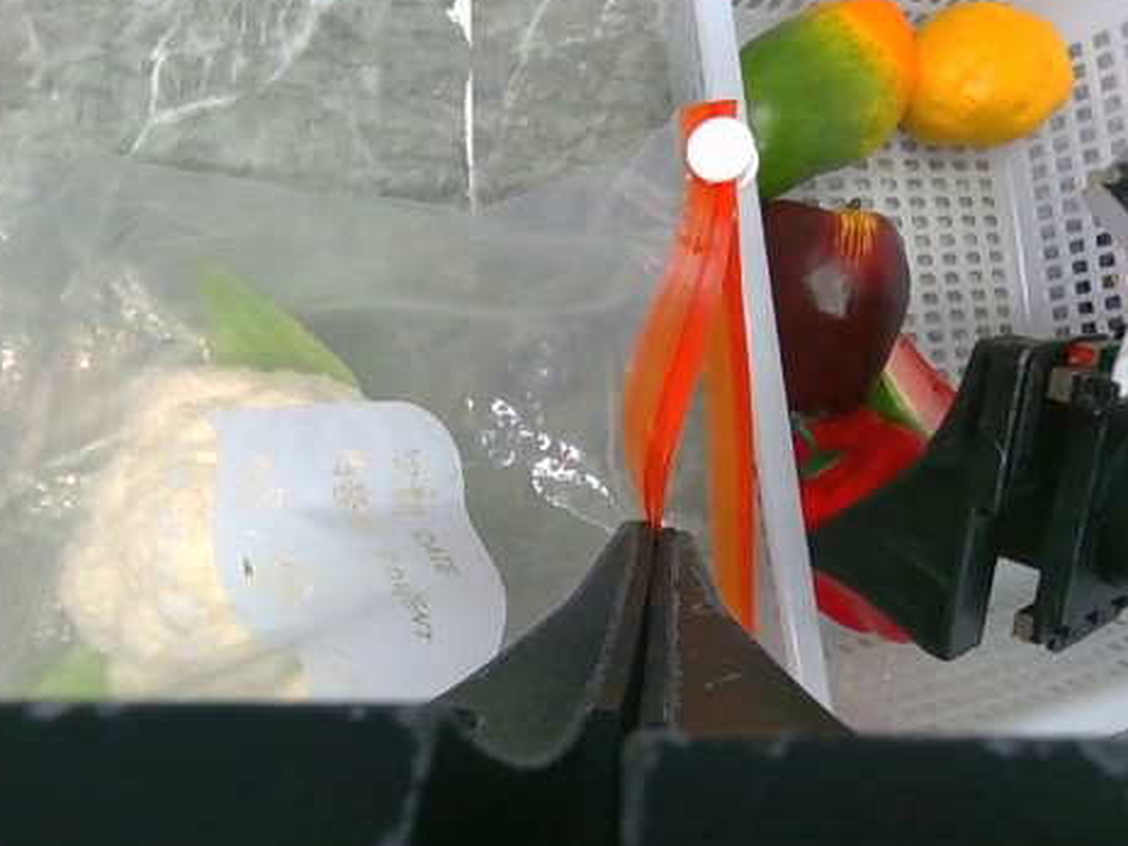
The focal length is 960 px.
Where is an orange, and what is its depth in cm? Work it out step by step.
Location: (997, 71)
Edge pixels: (985, 147), (993, 4)
Size in the image = sqrt((993 - 985)^2 + (147 - 4)^2) = 143 px
Actual size: about 6.2 cm
Distance = focal length * actual size / size in the image = 960 * 6.2 / 143 = 41.6 cm
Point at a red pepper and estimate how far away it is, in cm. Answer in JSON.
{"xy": [856, 453], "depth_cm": 37.9}
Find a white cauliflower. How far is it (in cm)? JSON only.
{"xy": [144, 594], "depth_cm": 26.0}
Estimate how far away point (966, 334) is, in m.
0.479
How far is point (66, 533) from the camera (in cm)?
30.8
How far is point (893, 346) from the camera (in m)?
0.387
